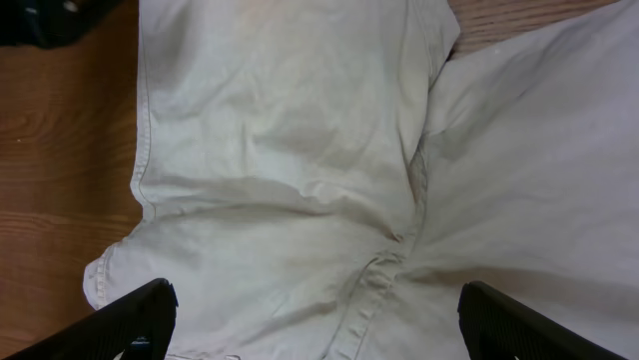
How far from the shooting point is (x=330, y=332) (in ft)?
0.878

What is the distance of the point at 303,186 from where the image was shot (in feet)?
0.882

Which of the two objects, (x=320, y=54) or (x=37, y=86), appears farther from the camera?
(x=37, y=86)

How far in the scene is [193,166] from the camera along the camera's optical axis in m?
0.310

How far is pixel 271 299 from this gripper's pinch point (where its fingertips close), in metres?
0.209

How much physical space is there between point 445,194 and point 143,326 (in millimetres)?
203

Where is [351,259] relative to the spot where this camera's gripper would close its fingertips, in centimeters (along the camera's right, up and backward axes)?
(2.8, -2.9, -16.3)

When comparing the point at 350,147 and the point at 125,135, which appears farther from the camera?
the point at 125,135

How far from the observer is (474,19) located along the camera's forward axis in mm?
216

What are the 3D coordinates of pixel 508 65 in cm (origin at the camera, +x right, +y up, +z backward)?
(12.6, 7.4, -21.0)

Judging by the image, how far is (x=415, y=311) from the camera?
24.1 cm

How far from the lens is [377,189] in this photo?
247mm

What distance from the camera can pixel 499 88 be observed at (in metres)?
0.213

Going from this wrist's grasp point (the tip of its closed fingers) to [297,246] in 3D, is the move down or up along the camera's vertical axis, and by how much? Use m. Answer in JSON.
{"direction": "down", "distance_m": 0.022}

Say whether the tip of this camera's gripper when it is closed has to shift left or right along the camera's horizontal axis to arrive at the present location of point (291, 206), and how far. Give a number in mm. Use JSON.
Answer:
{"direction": "left", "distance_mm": 21}

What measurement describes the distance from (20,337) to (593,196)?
2.132 feet

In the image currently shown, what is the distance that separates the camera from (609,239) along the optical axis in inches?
7.72

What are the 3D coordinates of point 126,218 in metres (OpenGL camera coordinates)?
(-0.205, -0.043, -0.347)

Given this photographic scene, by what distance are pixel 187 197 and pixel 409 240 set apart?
21.0cm

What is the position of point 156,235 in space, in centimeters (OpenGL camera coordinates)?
(-16.5, -5.9, -33.2)

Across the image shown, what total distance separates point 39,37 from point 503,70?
29.0 cm

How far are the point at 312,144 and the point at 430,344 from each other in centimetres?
17.6

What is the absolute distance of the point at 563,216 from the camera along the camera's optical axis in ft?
0.669

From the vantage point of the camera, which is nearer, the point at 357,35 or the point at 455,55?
the point at 455,55

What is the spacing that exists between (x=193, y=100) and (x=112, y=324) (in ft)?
0.884

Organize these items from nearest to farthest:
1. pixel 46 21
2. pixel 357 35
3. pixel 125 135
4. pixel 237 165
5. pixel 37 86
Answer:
pixel 46 21
pixel 357 35
pixel 237 165
pixel 125 135
pixel 37 86

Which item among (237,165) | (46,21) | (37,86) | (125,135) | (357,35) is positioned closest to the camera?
(46,21)
